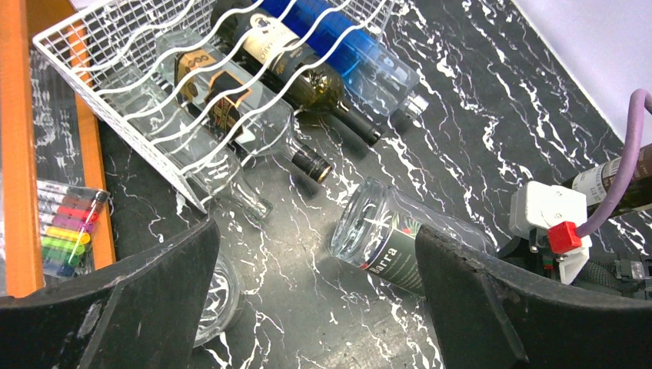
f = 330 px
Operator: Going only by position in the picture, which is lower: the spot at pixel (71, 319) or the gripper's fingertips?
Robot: In the picture, the spot at pixel (71, 319) appears lower than the gripper's fingertips.
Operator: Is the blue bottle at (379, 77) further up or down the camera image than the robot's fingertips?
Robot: In the camera image, the blue bottle at (379, 77) appears further up.
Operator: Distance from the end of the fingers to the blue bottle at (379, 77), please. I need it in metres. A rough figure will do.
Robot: My estimate: 0.37 metres.
